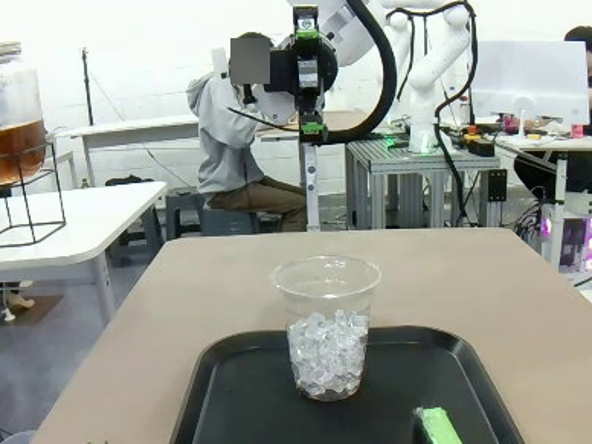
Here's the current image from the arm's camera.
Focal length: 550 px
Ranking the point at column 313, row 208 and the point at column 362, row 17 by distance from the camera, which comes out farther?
Looks like the point at column 313, row 208.
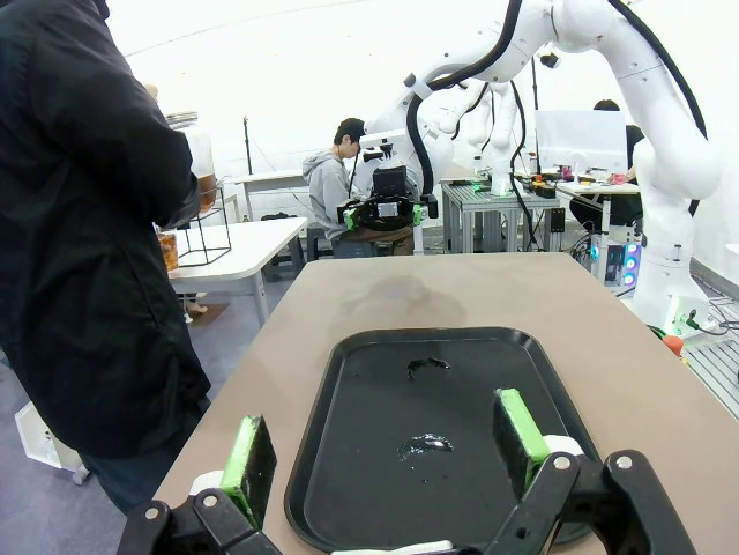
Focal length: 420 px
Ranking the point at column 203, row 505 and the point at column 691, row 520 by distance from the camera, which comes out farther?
Looks like the point at column 691, row 520.
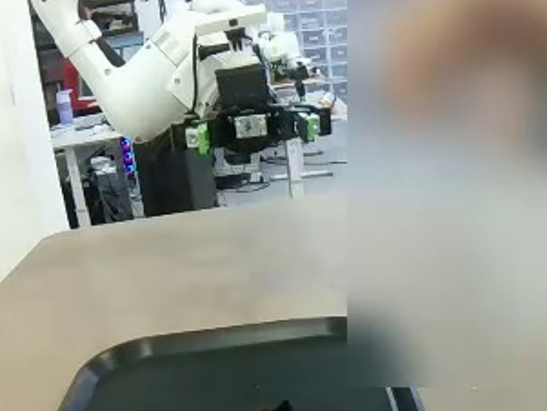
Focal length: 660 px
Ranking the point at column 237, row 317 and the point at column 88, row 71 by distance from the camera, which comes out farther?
Looks like the point at column 88, row 71.
